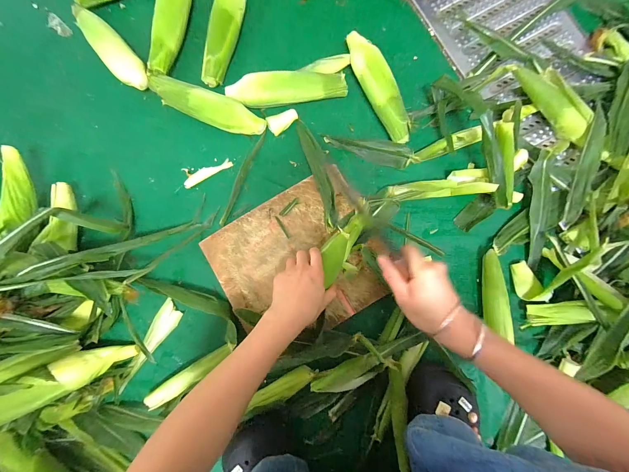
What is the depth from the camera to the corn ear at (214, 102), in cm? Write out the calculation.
Opposite edges: (148, 82), (265, 130)
True size across the view ~ 23.9 cm
Apparent size = sqrt((265 - 148)**2 + (130 - 82)**2) = 126 px
Focal length ~ 270 px
Distance = focal length * true size / apparent size = 270 * 23.9 / 126 = 51.2 cm
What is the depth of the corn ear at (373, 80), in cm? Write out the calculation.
Opposite edges: (351, 31), (408, 140)
True size across the view ~ 23.6 cm
Apparent size = sqrt((408 - 351)**2 + (140 - 31)**2) = 123 px
Distance = focal length * true size / apparent size = 270 * 23.6 / 123 = 51.8 cm
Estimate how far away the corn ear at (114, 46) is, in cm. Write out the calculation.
Opposite edges: (73, 4), (146, 89)
True size across the view ~ 22.2 cm
Apparent size = sqrt((146 - 73)**2 + (89 - 4)**2) = 112 px
Distance = focal length * true size / apparent size = 270 * 22.2 / 112 = 53.5 cm
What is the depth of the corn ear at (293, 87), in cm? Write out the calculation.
Opposite edges: (224, 92), (346, 83)
True size across the view ~ 23.7 cm
Apparent size = sqrt((346 - 224)**2 + (92 - 83)**2) = 122 px
Distance = focal length * true size / apparent size = 270 * 23.7 / 122 = 52.5 cm
